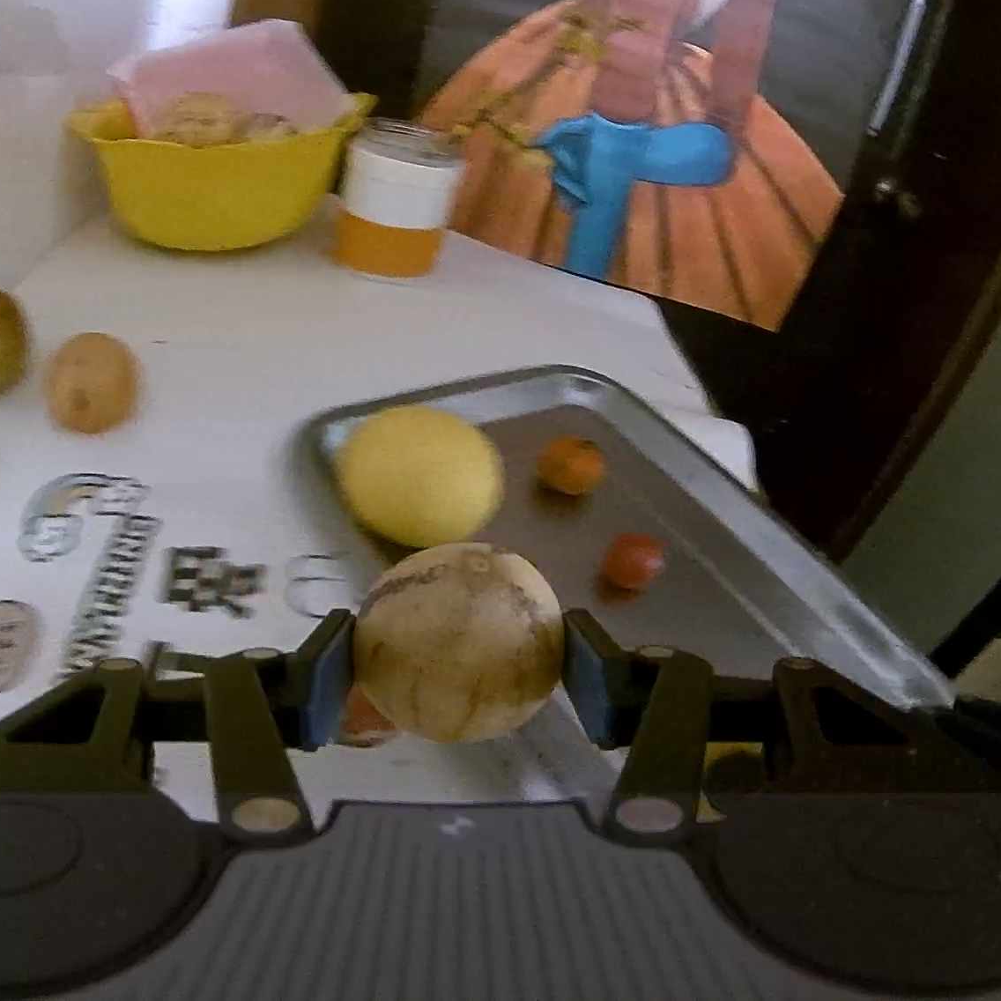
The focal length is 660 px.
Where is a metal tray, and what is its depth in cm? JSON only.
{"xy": [743, 593], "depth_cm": 27.9}
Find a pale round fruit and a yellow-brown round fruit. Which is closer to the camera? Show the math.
Pale round fruit: at (459, 633), depth ≈ 13.1 cm
Yellow-brown round fruit: at (92, 382), depth ≈ 24.8 cm
Compare the depths: 13.1 < 24.8
Answer: pale round fruit
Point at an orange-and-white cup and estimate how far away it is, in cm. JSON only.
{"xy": [405, 171], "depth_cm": 39.8}
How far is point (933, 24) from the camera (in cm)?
56.2
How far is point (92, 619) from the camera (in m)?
0.195
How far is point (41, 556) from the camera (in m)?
0.207
